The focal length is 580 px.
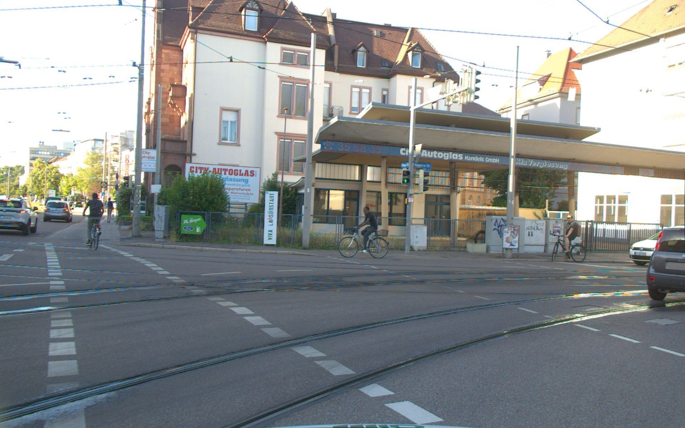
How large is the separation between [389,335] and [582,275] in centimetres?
1050

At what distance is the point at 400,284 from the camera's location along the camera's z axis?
40.4 feet

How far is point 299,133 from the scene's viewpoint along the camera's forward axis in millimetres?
42337

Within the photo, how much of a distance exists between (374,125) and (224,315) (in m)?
16.0

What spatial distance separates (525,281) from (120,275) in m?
9.24

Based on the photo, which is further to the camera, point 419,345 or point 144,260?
point 144,260

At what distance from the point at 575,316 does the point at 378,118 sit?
16.9 metres

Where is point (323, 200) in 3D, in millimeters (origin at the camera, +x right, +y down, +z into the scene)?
(-1602, -627, 38051)

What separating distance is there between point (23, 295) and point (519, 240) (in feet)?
67.3

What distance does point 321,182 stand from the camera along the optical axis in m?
35.1

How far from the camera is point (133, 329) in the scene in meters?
6.82

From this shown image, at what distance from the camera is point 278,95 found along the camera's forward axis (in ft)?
137

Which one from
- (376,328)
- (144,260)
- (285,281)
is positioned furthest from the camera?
(144,260)

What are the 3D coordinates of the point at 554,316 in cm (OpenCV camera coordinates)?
(326, 161, 911)

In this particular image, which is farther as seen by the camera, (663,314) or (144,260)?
(144,260)

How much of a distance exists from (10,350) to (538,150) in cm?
2468

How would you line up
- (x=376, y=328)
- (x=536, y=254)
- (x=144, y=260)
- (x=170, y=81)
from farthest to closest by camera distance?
(x=170, y=81), (x=536, y=254), (x=144, y=260), (x=376, y=328)

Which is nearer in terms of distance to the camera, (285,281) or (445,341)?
(445,341)

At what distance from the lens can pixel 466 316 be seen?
881 centimetres

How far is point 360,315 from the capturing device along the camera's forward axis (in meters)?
8.50

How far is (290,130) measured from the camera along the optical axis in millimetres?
42087

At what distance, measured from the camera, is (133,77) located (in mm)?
26100

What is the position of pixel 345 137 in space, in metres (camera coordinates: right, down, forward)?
(-0.12, -2.90, 24.00)
